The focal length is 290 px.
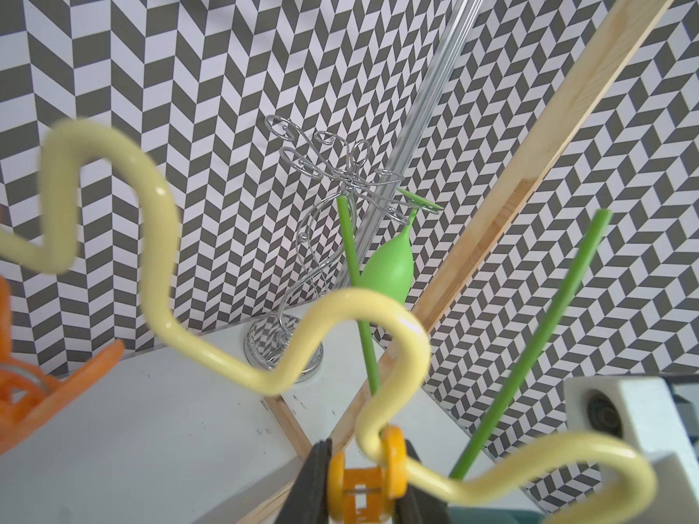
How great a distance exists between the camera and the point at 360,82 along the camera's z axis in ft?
1.48

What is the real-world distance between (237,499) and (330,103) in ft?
1.64

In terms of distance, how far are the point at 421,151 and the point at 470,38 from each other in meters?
0.18

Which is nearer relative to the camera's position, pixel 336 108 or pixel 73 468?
pixel 73 468

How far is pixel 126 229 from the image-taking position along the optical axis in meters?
0.33

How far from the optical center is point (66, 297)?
1.046 ft

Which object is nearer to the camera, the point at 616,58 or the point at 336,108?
the point at 616,58

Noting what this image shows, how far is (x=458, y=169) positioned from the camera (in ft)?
1.87

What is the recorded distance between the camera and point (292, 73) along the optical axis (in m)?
0.37

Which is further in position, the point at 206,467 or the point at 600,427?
the point at 206,467

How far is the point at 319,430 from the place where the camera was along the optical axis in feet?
1.42

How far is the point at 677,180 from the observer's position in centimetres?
41.6

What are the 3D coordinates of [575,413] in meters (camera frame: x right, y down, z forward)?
(0.110, 0.069, 0.141)

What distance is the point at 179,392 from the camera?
0.39 meters

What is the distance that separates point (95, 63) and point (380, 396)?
0.33 meters

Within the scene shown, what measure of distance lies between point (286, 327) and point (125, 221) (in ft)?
0.94

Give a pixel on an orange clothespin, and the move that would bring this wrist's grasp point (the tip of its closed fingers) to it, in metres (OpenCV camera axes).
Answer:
[359,487], offset (0.004, 0.001, -0.015)

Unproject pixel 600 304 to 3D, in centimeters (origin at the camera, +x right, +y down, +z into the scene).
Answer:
(40.7, 6.5, 47.8)
